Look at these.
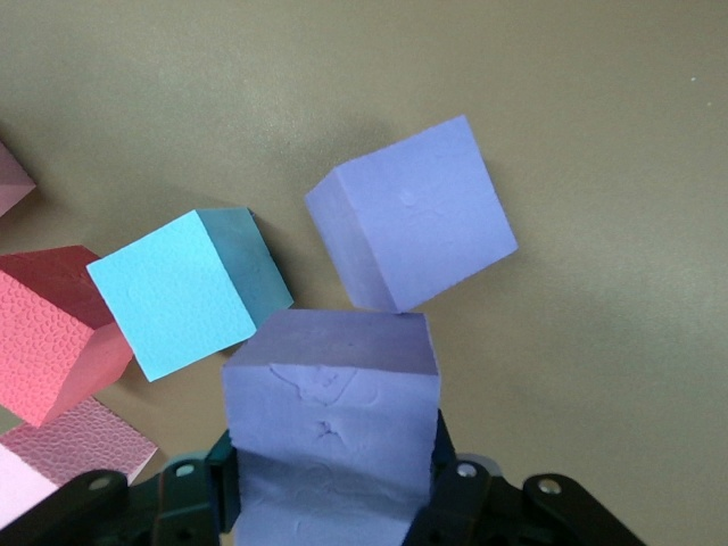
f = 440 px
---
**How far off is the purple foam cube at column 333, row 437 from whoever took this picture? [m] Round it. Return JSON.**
{"result_m": 0.13}

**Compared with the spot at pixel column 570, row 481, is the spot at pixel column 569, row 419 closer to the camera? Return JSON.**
{"result": false}

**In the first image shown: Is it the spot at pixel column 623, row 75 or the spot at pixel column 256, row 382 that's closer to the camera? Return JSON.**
{"result": "spot at pixel column 256, row 382"}

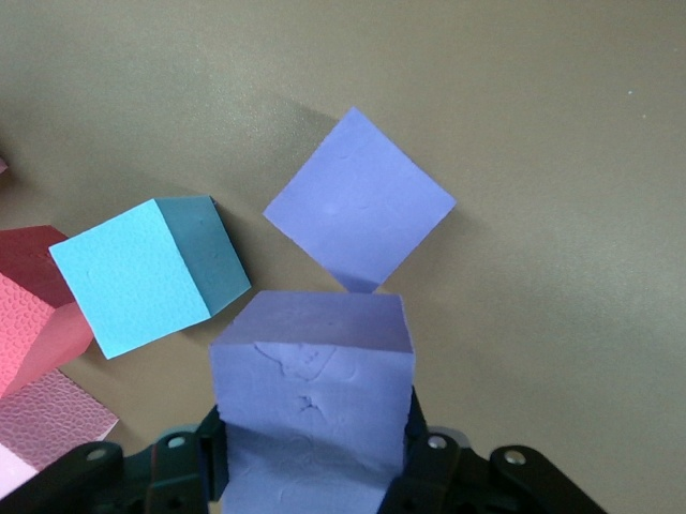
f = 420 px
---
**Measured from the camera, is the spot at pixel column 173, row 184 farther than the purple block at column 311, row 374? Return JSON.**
{"result": true}

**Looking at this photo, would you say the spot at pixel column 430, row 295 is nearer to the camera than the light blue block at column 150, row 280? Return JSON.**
{"result": false}

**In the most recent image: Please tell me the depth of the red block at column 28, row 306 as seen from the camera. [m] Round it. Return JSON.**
{"result_m": 0.20}

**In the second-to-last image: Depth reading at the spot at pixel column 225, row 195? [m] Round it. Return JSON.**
{"result_m": 0.24}

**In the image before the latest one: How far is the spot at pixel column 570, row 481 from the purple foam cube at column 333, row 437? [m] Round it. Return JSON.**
{"result_m": 0.06}

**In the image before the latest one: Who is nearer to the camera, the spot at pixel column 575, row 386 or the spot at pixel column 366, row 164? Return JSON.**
{"result": "spot at pixel column 366, row 164"}

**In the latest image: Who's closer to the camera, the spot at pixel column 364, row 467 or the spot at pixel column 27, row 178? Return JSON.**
{"result": "spot at pixel column 364, row 467"}

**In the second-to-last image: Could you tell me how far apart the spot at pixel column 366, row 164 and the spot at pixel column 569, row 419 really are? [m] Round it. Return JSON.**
{"result_m": 0.19}

